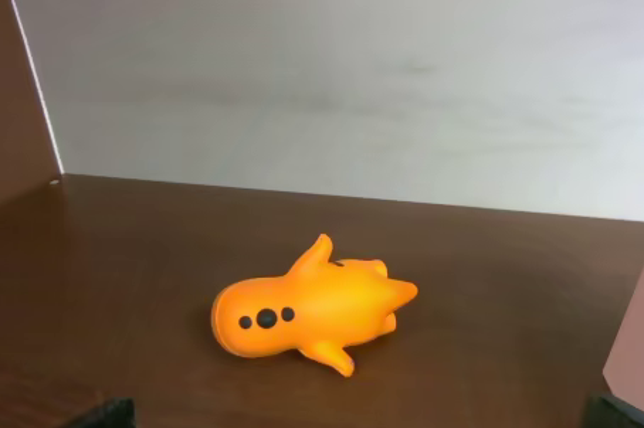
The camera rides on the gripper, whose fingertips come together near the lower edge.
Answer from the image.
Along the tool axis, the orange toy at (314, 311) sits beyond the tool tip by 0.207 metres.
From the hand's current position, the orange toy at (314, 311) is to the left.
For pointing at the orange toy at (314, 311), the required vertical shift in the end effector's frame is down.
